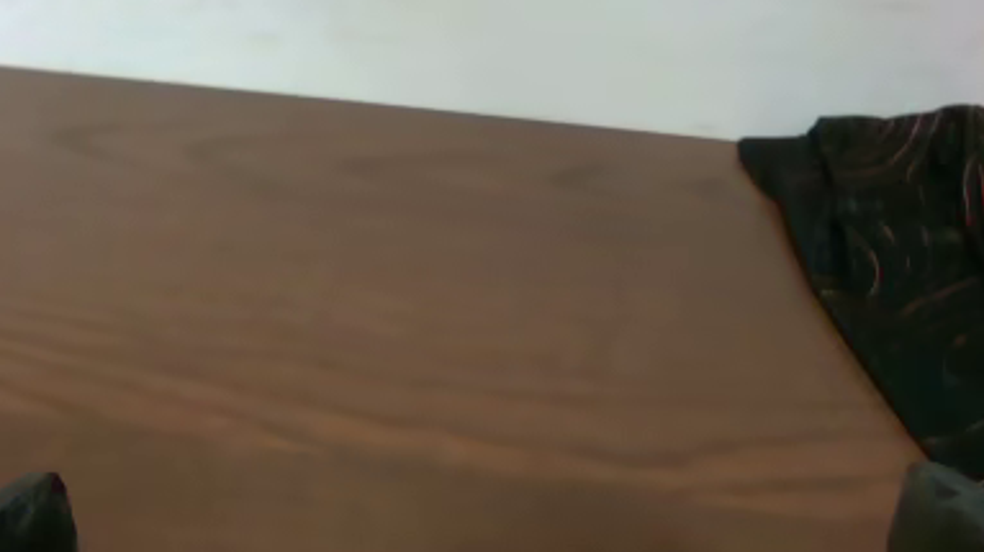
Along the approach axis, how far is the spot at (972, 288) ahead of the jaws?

12.0 inches.

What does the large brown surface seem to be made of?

It seems to be made of wood, or a wood-look material.

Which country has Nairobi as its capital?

Kenya

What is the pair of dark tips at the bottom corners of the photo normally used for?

Gripping and holding objects

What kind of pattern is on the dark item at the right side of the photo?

It has thin, curving lines in reddish and pale tones on a dark background.

